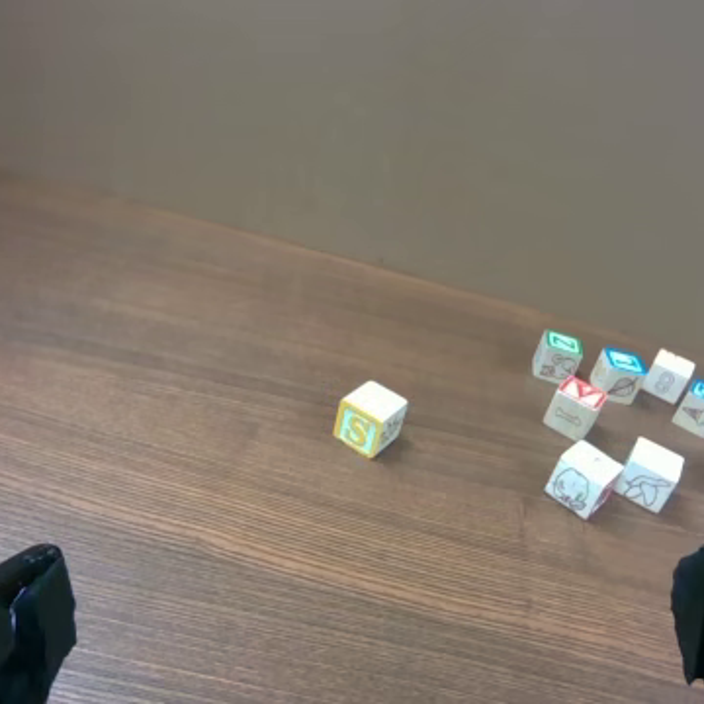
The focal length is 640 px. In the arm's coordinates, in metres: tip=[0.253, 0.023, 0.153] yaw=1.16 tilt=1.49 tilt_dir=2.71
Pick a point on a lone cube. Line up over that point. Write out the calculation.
Lone cube: pixel (372, 419)
Where the gripper would land: below the picture
Gap right in the picture ≈ 0.027 m
Gap up in the picture ≈ 0.232 m
Picture right, in the arm's axes = (cos(yaw), sin(yaw)) = (cos(1.16), sin(1.16)) = (0.399, 0.917)
Picture up, in the arm's axes = (-sin(yaw), cos(yaw)) = (-0.917, 0.399)
Move = gap right × picture right + gap up × picture up = 0.027 × (0.399, 0.917) + 0.232 × (-0.917, 0.399) = (-0.202, 0.117) m
New position = tip + move = (0.253, 0.023) + (-0.202, 0.117) = (0.051, 0.140) m
Length of the move = √((-0.202)² + 0.117²) = 0.233 m
Lined up before the move (within 0.02 m)? 0.233 ≥ 0.02, so no
